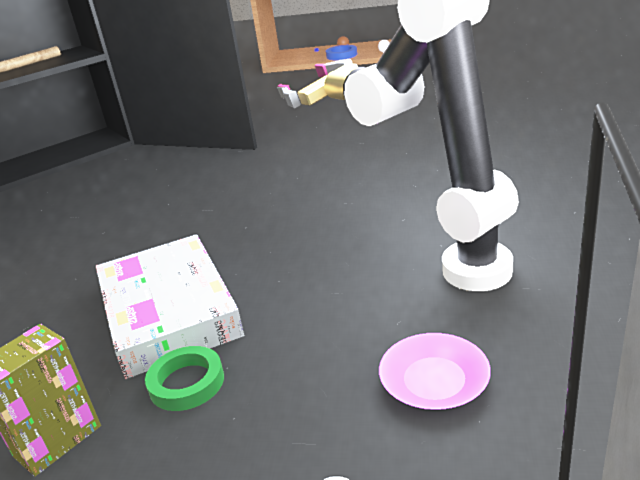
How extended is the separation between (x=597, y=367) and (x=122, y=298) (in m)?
0.73

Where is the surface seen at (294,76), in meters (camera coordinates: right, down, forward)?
(-0.089, -0.570, 2.225)

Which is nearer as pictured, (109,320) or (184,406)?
(184,406)

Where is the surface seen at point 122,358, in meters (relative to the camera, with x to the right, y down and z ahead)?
(-0.293, 0.176, 0.947)

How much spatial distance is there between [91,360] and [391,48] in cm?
67.3

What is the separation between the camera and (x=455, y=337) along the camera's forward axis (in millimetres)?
920

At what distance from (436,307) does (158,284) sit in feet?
1.52

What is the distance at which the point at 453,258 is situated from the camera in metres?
1.07

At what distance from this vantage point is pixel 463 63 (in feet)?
2.97

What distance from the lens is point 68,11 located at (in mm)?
1782

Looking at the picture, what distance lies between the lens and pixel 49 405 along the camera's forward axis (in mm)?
814

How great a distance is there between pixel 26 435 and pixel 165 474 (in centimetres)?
18.0

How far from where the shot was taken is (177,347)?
3.205 feet

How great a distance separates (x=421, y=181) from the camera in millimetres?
1407

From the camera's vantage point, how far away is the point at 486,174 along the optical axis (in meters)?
0.97

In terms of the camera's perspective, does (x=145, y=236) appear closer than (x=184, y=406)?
No

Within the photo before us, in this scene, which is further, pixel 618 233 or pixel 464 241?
pixel 618 233
